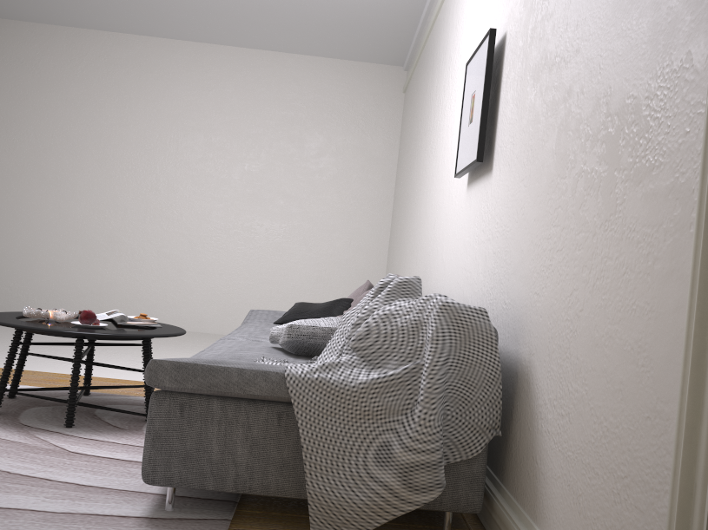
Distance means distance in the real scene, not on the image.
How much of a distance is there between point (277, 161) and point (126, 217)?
69.9 inches

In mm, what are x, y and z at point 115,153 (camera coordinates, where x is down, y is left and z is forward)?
(-1240, 2630, 8559)

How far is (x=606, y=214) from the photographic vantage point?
5.93 ft

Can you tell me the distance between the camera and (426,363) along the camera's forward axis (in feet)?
7.67

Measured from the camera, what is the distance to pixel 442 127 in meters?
5.02

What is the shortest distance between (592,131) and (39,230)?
7711 mm

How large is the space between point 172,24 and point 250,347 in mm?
5730

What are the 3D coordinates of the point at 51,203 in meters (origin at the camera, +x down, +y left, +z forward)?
(-0.68, 3.32, 8.53)

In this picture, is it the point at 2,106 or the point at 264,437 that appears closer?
the point at 264,437

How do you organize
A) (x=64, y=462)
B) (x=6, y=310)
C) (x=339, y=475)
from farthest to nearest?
(x=6, y=310)
(x=64, y=462)
(x=339, y=475)

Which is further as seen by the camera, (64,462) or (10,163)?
(10,163)

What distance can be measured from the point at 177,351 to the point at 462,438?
15.3 feet

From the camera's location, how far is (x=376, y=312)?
2535mm

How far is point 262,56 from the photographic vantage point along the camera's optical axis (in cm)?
862

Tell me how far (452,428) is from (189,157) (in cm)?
676

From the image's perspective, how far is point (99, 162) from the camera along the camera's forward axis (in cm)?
855

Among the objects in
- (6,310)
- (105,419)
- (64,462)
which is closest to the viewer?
(64,462)

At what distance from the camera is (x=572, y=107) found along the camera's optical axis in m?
2.17

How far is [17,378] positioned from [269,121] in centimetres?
523

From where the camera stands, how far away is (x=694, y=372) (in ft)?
4.14

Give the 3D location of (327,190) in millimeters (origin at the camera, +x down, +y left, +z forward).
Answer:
(-839, 301, 8634)

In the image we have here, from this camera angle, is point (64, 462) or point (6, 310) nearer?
point (64, 462)

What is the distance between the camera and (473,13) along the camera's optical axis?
13.7 feet
